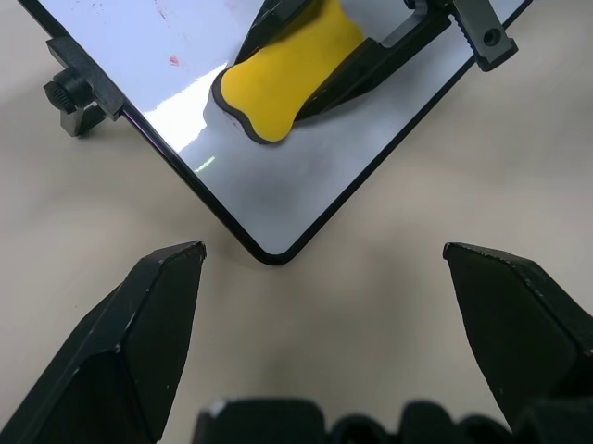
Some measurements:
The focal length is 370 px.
- Compare the depth of the surface at (547, 381) and the surface at (252, 85). Which is farther?
- The surface at (252, 85).
- Tell me the distance between the surface at (65, 73) and the surface at (550, 282).
- 14.6 centimeters.
- Tell me if the surface at (146, 429) is farther away than the surface at (65, 73). (yes/no)
- No.
